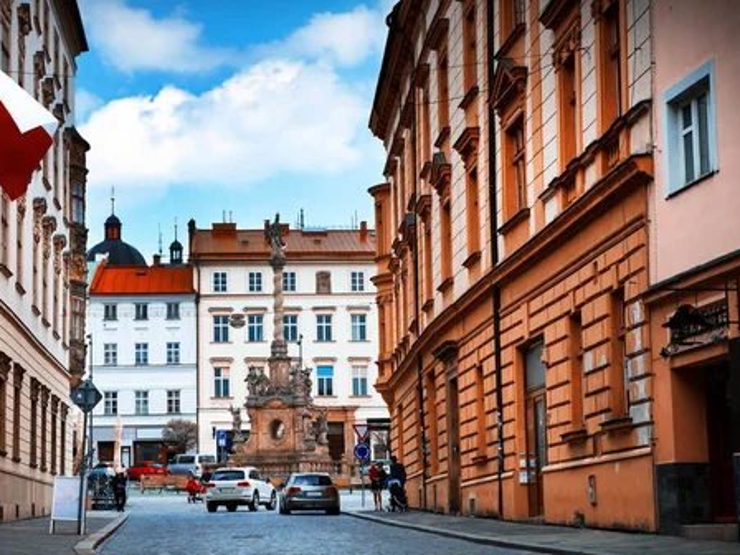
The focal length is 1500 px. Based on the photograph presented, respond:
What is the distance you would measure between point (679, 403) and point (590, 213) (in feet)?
13.8

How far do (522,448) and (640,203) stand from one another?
9.20m

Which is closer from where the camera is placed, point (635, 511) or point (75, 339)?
point (635, 511)

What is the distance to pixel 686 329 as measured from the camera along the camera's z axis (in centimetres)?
2009

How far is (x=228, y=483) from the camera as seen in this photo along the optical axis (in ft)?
166

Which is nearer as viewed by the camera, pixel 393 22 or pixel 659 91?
pixel 659 91

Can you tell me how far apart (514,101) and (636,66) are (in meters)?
8.14

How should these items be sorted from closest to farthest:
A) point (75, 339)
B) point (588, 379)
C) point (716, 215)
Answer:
point (716, 215) < point (588, 379) < point (75, 339)

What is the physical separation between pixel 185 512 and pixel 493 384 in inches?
739

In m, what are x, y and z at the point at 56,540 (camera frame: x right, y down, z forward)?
(-5.40, 4.54, 25.65)

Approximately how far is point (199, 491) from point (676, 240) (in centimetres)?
4796

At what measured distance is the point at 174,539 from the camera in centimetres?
2774

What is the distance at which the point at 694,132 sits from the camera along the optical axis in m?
20.4

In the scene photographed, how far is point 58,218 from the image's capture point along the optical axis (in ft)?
165

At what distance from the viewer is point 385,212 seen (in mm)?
57860

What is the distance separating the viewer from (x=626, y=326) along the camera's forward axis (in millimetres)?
22660

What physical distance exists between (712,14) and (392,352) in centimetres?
3603

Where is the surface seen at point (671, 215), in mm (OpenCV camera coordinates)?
(4143, -851, 20762)

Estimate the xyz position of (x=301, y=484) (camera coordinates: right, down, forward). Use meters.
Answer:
(-2.09, 6.32, 45.58)

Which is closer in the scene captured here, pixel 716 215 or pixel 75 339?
pixel 716 215

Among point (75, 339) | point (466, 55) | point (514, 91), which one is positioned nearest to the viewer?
point (514, 91)

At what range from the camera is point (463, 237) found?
35.8 m

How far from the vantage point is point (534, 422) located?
29.5 meters
